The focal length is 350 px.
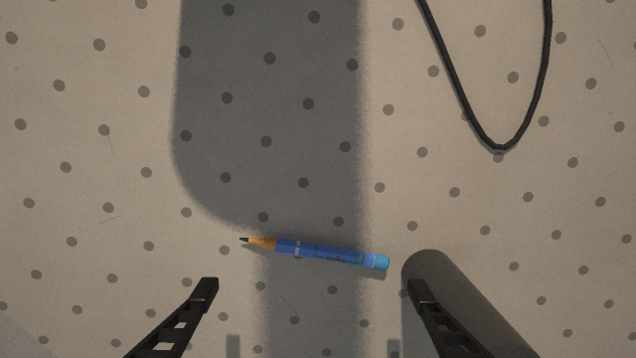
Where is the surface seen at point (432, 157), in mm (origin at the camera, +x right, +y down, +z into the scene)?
(69, -13, 208)

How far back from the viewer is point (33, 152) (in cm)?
20.1

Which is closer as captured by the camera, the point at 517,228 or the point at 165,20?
the point at 165,20

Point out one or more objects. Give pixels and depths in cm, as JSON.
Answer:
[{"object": "cylinder", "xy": [465, 305], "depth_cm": 15.9}, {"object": "pencil", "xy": [322, 252], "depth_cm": 20.9}]

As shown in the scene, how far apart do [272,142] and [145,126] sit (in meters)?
0.073

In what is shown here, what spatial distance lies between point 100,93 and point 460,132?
208mm

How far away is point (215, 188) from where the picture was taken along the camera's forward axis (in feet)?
0.683

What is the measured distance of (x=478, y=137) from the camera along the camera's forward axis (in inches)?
8.12

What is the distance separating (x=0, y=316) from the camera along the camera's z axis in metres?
1.152

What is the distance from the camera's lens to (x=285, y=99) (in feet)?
0.651

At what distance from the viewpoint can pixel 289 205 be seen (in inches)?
8.34

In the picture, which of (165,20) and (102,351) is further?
(102,351)

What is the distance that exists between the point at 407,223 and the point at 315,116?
87 millimetres

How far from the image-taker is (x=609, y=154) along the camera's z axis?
0.691ft

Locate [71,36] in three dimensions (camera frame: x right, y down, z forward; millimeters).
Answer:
(-134, -78, 188)

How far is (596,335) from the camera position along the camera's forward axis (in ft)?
0.778

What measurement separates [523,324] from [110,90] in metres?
0.298
